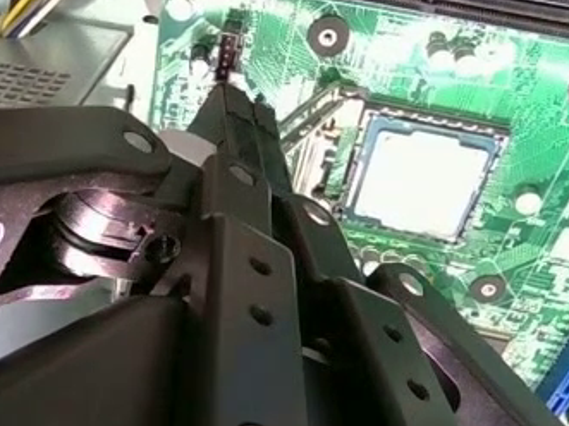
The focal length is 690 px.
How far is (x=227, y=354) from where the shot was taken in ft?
0.263

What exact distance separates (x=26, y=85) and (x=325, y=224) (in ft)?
0.286

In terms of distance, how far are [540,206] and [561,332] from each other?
55 millimetres

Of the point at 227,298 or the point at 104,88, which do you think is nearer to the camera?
the point at 227,298

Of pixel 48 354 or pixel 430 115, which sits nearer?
pixel 48 354

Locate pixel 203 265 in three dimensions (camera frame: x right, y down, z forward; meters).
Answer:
(-0.012, 0.008, 0.099)

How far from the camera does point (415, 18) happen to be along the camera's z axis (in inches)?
7.86

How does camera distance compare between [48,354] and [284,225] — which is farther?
[284,225]

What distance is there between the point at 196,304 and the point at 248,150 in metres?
0.064

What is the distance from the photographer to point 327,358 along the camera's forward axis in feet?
0.352

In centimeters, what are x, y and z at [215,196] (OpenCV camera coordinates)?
(-1.2, -0.3, 12.0)

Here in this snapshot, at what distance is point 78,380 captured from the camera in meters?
0.073

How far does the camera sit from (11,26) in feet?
0.622

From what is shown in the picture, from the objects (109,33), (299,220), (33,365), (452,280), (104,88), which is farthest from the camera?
(452,280)

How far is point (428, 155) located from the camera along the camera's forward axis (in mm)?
215

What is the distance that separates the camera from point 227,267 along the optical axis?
0.097 meters

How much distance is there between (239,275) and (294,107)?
4.94 inches

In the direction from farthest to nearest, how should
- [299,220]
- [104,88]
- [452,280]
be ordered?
[452,280]
[104,88]
[299,220]

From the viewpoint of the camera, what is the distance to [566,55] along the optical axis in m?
0.203

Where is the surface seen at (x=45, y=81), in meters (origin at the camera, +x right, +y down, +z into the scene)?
(-0.063, -0.035, 0.175)

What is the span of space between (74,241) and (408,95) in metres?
0.125

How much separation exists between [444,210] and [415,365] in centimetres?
12.9

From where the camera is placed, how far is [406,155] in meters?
0.215
